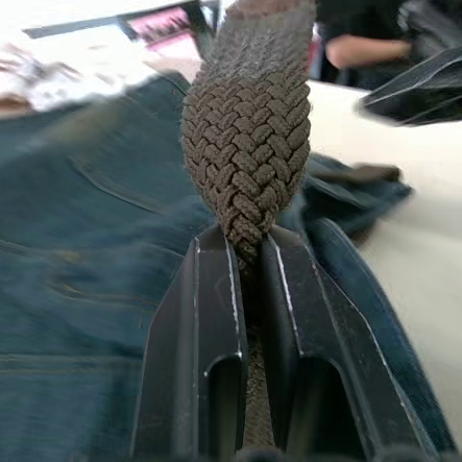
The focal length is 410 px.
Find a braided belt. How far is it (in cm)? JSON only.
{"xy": [247, 134], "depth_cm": 9.2}
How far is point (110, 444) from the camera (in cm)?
17.1
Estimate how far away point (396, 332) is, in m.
0.193
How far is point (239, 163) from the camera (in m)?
0.088
